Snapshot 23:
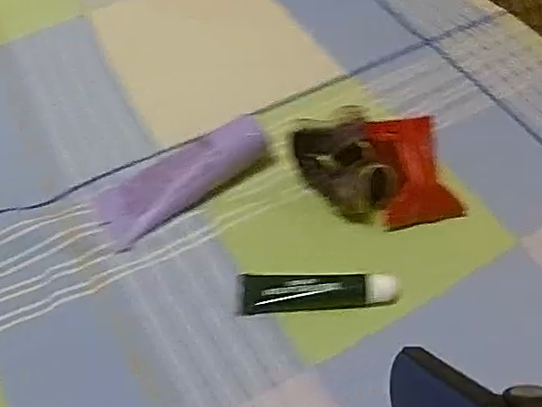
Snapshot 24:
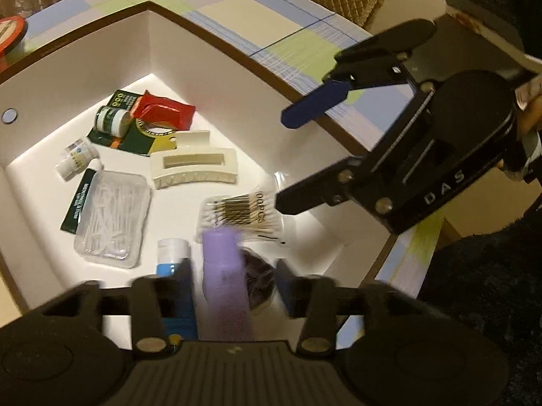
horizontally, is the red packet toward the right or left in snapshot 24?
Left
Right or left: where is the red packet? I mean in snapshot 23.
Right
